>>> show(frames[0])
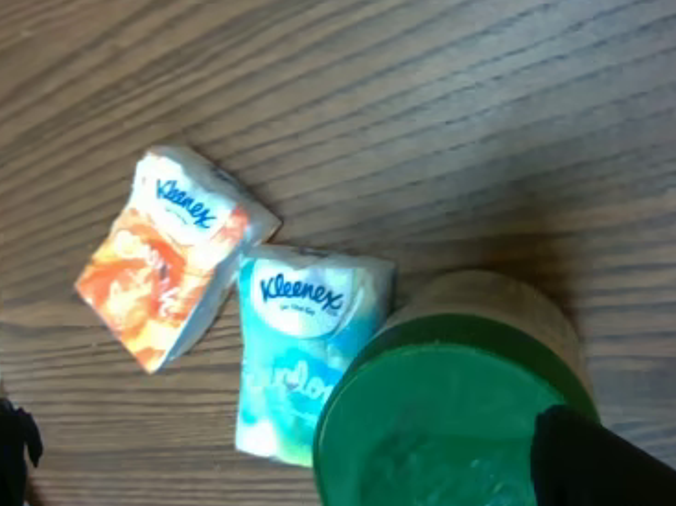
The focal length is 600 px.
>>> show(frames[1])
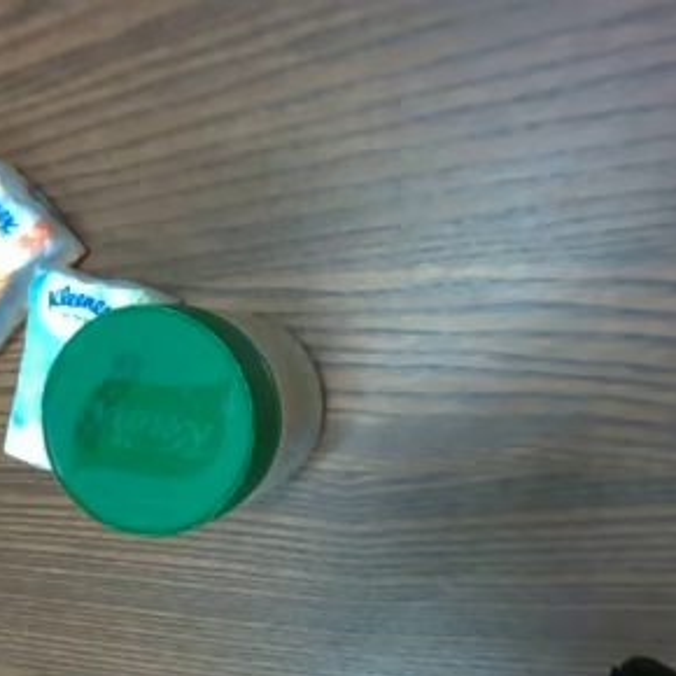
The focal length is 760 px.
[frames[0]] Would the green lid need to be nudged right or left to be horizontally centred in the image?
left
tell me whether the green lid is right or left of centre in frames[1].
left
